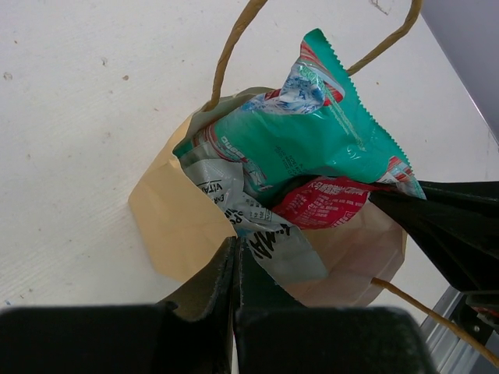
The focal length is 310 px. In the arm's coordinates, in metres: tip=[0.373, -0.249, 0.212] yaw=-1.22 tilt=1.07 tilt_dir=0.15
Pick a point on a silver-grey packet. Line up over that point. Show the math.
Silver-grey packet: pixel (249, 222)
Going straight down, the gripper lands at: (181, 244)
Error right in the picture ≈ 0.014 m
Error up in the picture ≈ 0.011 m
Picture right, in the arm's axes = (cos(yaw), sin(yaw)) = (cos(-1.22), sin(-1.22)) = (0.344, -0.939)
Picture up, in the arm's axes = (-sin(yaw), cos(yaw)) = (0.939, 0.344)
Move = error right × picture right + error up × picture up = 0.014 × (0.344, -0.939) + 0.011 × (0.939, 0.344) = (0.015, -0.009) m
Goal = tip + move = (0.373, -0.249) + (0.015, -0.009) = (0.388, -0.258) m
Distance to move = √(0.015² + (-0.009)²) = 0.017 m
Already lined up (within 0.02 m)? 0.017 < 0.02, so yes
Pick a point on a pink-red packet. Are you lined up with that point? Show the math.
Pink-red packet: pixel (327, 202)
Going straight down, the gripper lands at: (181, 244)
Error right in the picture ≈ 0.064 m
Error up in the picture ≈ 0.024 m
Picture right, in the arm's axes = (cos(yaw), sin(yaw)) = (cos(-1.22), sin(-1.22)) = (0.344, -0.939)
Picture up, in the arm's axes = (-sin(yaw), cos(yaw)) = (0.939, 0.344)
Move = error right × picture right + error up × picture up = 0.064 × (0.344, -0.939) + 0.024 × (0.939, 0.344) = (0.045, -0.052) m
Goal = tip + move = (0.373, -0.249) + (0.045, -0.052) = (0.418, -0.301) m
Distance to move = √(0.045² + (-0.052)²) = 0.069 m
Lined up (within 0.02 m)? 0.069 ≥ 0.02, so no
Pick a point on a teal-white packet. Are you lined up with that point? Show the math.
Teal-white packet: pixel (312, 132)
Going straight down, the gripper lands at: (181, 244)
Error right in the picture ≈ 0.025 m
Error up in the picture ≈ 0.047 m
Picture right, in the arm's axes = (cos(yaw), sin(yaw)) = (cos(-1.22), sin(-1.22)) = (0.344, -0.939)
Picture up, in the arm's axes = (-sin(yaw), cos(yaw)) = (0.939, 0.344)
Move = error right × picture right + error up × picture up = 0.025 × (0.344, -0.939) + 0.047 × (0.939, 0.344) = (0.053, -0.007) m
Goal = tip + move = (0.373, -0.249) + (0.053, -0.007) = (0.426, -0.256) m
Distance to move = √(0.053² + (-0.007)²) = 0.053 m
Lined up (within 0.02 m)? 0.053 ≥ 0.02, so no
